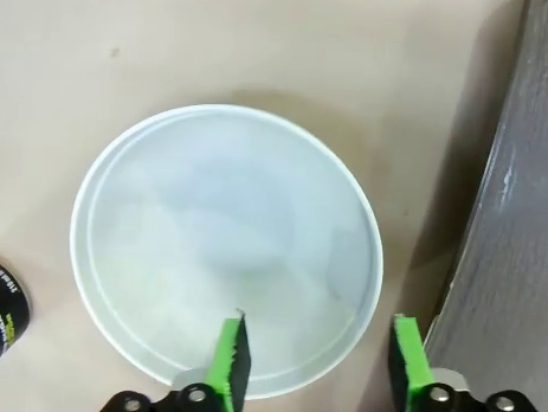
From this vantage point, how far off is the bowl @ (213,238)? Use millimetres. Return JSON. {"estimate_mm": 190}
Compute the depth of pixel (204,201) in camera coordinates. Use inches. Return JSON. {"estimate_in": 7.3}
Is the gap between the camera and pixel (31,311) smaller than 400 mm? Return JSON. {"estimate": true}
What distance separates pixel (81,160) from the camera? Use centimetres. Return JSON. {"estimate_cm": 19.0}
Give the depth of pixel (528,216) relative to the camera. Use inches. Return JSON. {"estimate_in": 6.8}
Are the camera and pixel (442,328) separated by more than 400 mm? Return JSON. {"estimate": false}
